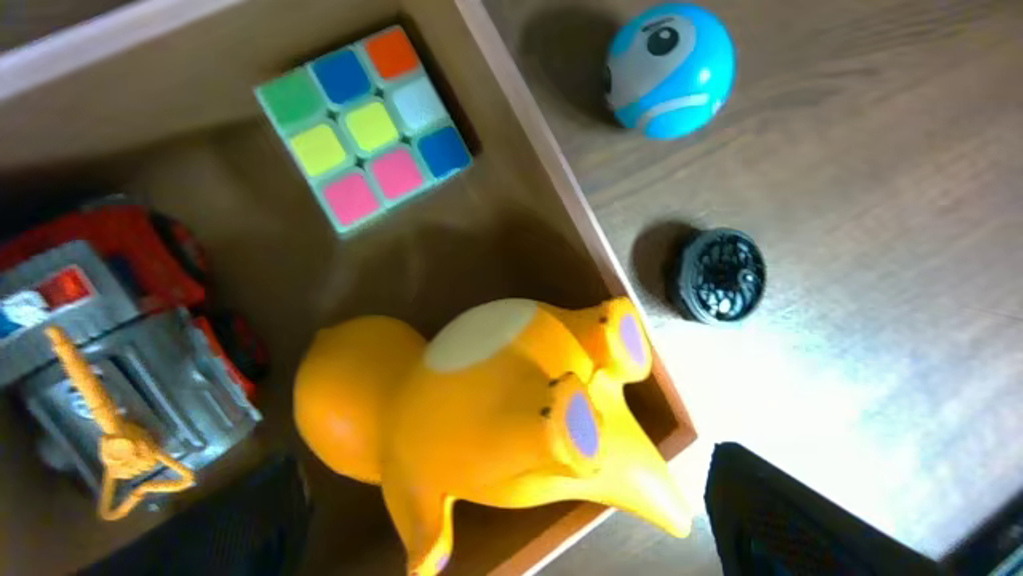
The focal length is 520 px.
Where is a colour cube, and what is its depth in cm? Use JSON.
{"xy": [357, 112], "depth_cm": 18.2}
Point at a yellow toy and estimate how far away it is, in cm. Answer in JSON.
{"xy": [481, 416], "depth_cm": 14.0}
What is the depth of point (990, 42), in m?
0.353
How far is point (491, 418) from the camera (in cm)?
13.9
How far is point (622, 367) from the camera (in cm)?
15.1
